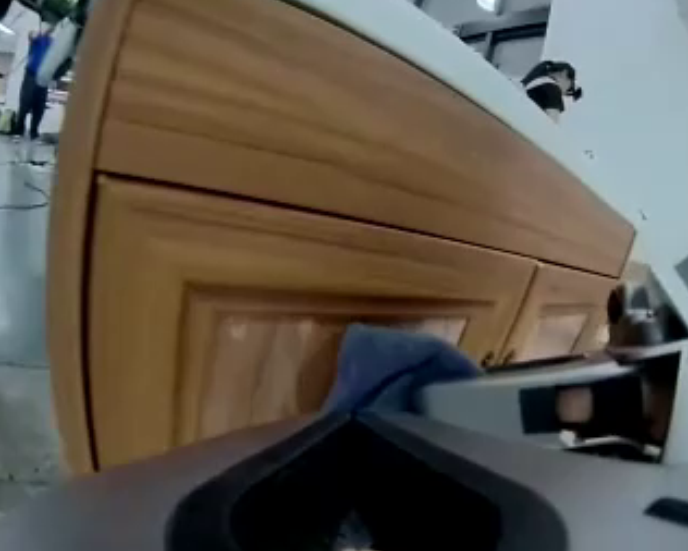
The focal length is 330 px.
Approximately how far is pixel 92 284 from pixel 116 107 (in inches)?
2.33

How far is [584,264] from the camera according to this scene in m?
0.293

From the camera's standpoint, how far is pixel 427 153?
0.475 feet

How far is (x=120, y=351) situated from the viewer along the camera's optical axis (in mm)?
110

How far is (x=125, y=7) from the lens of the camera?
0.226 feet

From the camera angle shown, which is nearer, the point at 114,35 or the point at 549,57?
the point at 114,35

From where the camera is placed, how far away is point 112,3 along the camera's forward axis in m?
0.067

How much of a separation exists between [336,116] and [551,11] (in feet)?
11.787

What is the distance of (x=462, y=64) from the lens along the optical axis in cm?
13.7

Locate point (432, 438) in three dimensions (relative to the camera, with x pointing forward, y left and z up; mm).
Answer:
(87, -25, -47)

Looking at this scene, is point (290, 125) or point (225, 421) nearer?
point (290, 125)

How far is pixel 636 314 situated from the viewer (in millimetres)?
128

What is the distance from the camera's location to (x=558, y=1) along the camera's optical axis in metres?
2.080

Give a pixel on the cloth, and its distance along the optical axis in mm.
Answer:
(390, 356), 158 mm

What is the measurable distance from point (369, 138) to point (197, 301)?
9.4cm

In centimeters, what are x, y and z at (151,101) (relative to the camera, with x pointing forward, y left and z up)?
(8.5, 6.0, 5.4)

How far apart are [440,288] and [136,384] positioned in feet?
0.525

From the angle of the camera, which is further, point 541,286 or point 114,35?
point 541,286

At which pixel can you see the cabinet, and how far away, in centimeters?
[275,284], 13.4 centimeters
